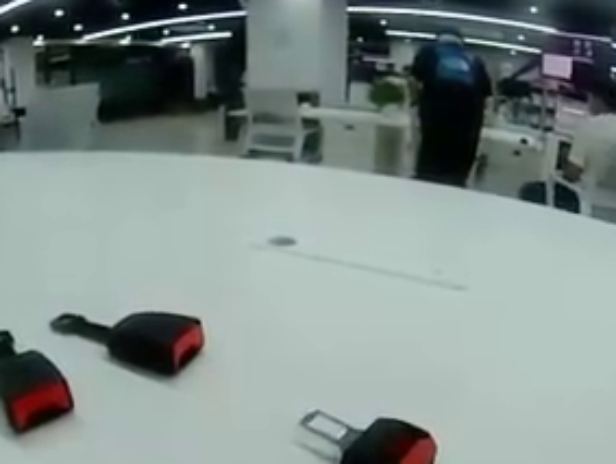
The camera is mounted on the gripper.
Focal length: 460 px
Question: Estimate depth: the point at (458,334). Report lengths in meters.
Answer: 0.442 m from the camera.

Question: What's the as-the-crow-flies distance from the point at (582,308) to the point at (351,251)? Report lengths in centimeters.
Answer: 33.6 cm or so.

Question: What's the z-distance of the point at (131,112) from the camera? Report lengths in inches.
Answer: It's roughly 220.6 in from the lens.

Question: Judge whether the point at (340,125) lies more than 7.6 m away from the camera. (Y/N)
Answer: N

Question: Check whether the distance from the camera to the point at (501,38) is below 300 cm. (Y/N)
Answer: N

